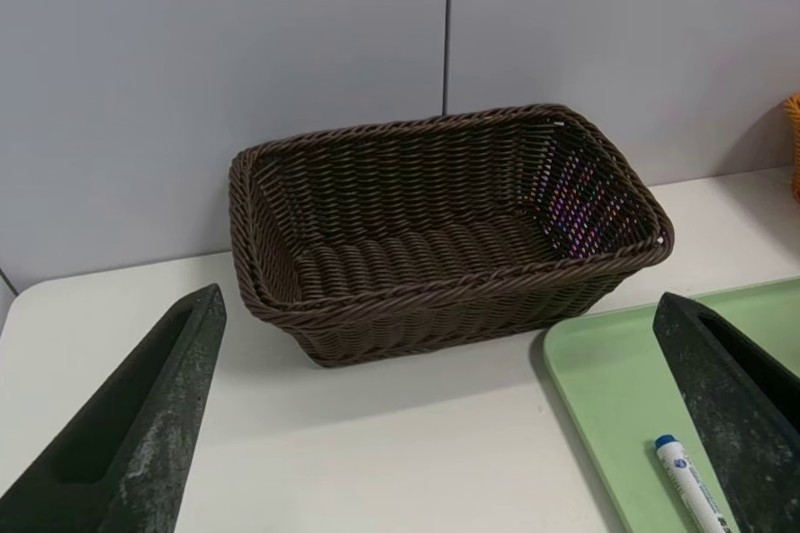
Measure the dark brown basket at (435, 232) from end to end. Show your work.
True size ≈ 29.9 cm
Opposite edges: (235, 264), (652, 195)
Size in pixels = sqrt((652 - 235)^2 + (264 - 195)^2) = 423 px
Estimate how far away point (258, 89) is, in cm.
44.3
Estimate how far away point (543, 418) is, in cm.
41.2
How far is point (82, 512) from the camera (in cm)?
6.9
